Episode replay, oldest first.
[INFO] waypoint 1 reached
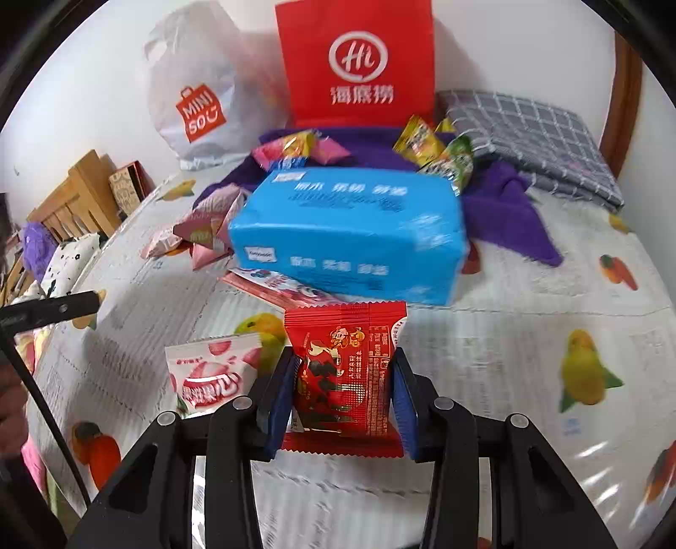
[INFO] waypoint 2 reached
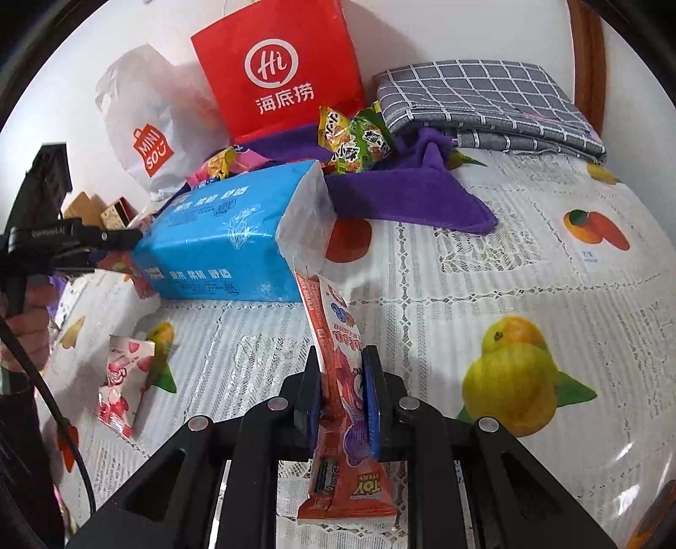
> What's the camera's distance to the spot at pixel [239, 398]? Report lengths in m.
~0.124 metres.
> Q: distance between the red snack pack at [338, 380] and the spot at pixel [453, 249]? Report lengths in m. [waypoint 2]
~0.116 metres.
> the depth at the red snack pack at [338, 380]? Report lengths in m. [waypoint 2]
~0.094 metres.
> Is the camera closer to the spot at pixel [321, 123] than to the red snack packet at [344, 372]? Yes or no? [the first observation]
No.
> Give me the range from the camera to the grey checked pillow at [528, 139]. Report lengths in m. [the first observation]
~0.276 metres.
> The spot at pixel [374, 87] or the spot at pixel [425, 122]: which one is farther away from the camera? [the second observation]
The spot at pixel [374, 87].
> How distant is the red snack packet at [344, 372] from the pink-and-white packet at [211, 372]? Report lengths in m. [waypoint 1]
~0.087 metres.
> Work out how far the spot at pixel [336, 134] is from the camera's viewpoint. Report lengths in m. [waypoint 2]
~0.266 metres.
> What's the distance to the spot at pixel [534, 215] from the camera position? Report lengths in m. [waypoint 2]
~0.163 metres.
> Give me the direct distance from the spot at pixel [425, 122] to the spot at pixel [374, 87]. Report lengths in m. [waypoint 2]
~0.199 metres.
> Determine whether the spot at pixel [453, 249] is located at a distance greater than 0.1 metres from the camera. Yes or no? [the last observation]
Yes.
